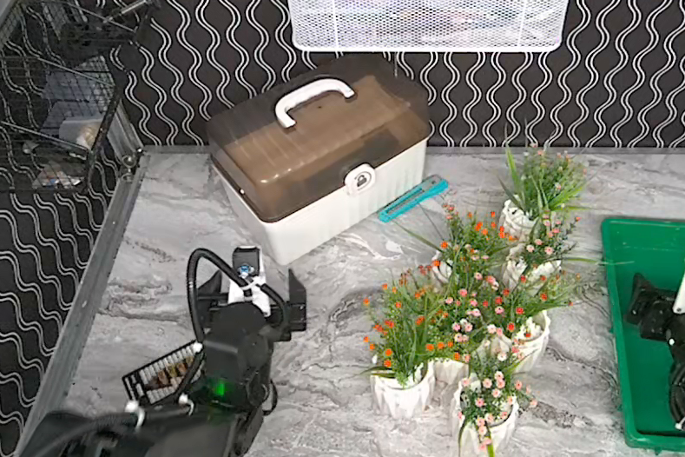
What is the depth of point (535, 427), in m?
0.897
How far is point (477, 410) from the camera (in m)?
0.777
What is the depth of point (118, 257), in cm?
107.8
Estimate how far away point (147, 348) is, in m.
0.965
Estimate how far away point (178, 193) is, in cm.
116.3
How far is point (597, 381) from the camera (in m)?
0.942
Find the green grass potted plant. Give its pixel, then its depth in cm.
(545, 180), 102.0 cm
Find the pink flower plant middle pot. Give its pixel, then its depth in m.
(550, 239), 0.924 m
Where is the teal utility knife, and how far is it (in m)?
(431, 188), 1.154 m
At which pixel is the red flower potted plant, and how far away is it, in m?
(475, 241), 0.915 m
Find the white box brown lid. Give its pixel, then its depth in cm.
(297, 162), 92.2 cm
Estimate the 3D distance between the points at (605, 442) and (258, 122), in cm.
67.6
